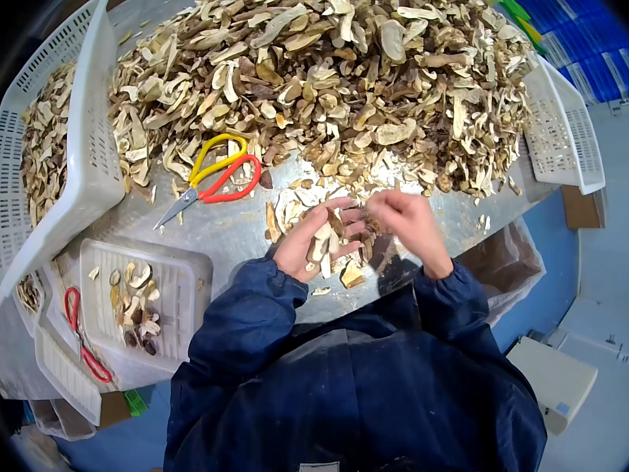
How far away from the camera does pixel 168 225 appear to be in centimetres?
34.6

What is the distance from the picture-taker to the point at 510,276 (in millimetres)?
675

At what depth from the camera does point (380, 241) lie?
0.400 m

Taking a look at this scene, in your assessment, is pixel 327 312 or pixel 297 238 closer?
pixel 297 238

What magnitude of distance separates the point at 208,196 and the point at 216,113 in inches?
5.07

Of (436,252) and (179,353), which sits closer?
(436,252)

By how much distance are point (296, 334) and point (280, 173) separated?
0.878ft

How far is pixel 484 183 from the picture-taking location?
1.375 ft

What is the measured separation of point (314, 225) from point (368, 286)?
0.160 m

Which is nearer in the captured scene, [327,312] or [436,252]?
[436,252]

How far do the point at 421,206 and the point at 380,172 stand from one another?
0.462 ft

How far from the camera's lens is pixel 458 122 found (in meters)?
0.302

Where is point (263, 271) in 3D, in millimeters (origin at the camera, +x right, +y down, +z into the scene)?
(-66, 45, 303)

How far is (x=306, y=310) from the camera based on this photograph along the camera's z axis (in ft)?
1.284

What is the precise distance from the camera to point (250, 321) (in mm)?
300

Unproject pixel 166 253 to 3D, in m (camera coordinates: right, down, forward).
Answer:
(-0.246, 0.025, 0.347)

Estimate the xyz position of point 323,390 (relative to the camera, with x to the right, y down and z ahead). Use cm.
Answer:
(0.7, 15.0, 20.1)

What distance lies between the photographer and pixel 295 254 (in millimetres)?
316

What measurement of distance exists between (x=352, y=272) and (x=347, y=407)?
232mm

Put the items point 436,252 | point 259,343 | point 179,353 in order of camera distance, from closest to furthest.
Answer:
point 436,252 < point 259,343 < point 179,353

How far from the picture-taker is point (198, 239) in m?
0.354

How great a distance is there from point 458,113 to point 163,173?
0.488 m

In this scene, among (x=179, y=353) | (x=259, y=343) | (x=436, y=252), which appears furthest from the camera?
(x=179, y=353)
